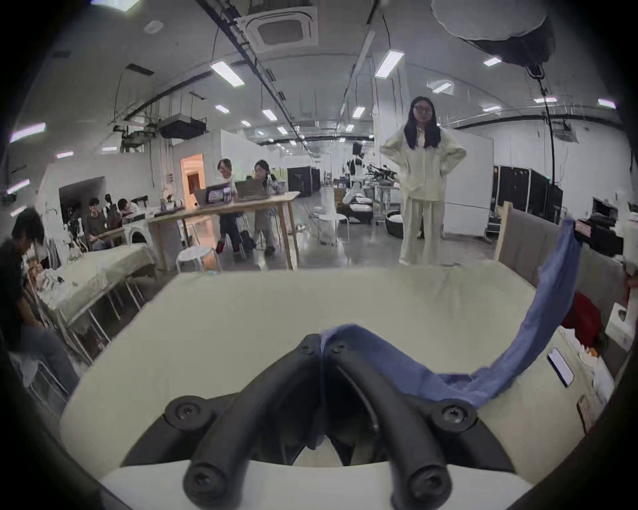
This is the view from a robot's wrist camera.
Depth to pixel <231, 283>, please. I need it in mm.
837 mm.
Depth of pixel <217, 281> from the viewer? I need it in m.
0.857 m.
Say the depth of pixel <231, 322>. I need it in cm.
59.4 cm.
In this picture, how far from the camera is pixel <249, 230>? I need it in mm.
2457 mm.
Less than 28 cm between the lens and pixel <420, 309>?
Nope.
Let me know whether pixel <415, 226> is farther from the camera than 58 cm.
Yep.
